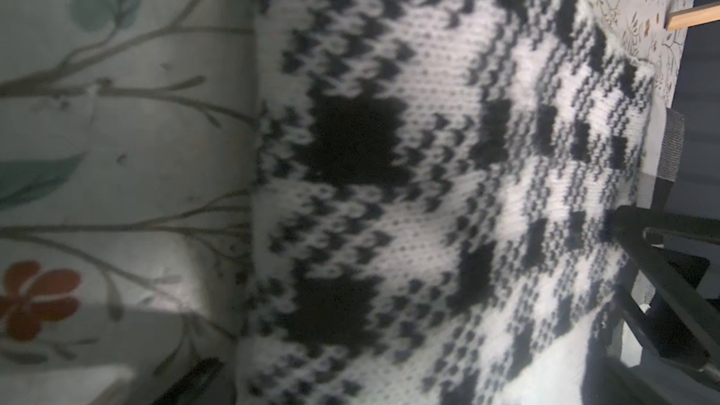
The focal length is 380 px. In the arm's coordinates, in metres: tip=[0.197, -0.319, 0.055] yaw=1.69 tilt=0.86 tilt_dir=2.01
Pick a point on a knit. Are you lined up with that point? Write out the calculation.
Knit: pixel (391, 177)
Going straight down, the gripper lands at: (403, 375)
Offset right in the image: about -0.004 m
Offset up in the image: about 0.050 m
Image right, in the arm's axes = (cos(yaw), sin(yaw)) = (cos(1.69), sin(1.69)) = (-0.119, 0.993)
Image up, in the arm's axes = (-sin(yaw), cos(yaw)) = (-0.993, -0.119)
Move = offset right * image right + offset up * image up = -0.004 * (-0.119, 0.993) + 0.050 * (-0.993, -0.119) = (-0.049, -0.010) m
Target = tip + move = (0.197, -0.319) + (-0.049, -0.010) = (0.148, -0.329) m
Distance to move = sqrt((-0.049)^2 + (-0.010)^2) = 0.050 m
Lined up (within 0.02 m)? 0.050 >= 0.02, so no
